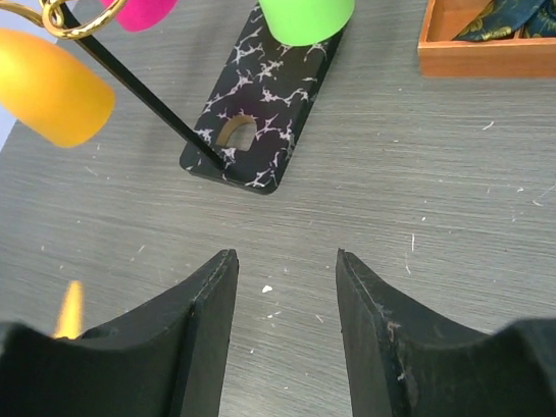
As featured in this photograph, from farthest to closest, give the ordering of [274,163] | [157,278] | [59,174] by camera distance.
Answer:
[59,174], [157,278], [274,163]

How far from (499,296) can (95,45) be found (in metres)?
0.377

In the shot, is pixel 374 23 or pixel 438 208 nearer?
pixel 438 208

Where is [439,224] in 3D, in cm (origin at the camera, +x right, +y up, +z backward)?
(15.0, -1.5, -36.6)

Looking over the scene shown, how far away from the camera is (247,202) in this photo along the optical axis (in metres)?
0.463

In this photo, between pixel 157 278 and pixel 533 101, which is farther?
pixel 157 278

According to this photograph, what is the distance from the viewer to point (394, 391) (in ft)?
0.218

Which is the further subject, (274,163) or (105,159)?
(105,159)

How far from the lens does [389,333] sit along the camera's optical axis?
7.4cm

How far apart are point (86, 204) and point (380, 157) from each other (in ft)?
1.358

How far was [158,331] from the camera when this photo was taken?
74mm

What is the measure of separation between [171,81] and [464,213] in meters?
0.447

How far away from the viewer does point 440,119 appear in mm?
404

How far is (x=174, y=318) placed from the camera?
83 millimetres

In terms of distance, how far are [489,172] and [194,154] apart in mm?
328

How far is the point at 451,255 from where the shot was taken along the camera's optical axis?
35.2 centimetres

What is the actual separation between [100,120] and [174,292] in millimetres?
346

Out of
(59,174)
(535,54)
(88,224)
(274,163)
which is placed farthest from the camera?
(59,174)

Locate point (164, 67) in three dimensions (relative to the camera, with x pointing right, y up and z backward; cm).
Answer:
(-17.2, 21.4, -61.5)

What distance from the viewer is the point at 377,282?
10.8 centimetres

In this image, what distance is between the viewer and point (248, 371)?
0.390 m

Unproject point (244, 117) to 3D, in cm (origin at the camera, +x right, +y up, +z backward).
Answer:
(-4.1, 11.0, -49.1)

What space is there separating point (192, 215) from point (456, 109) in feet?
1.042
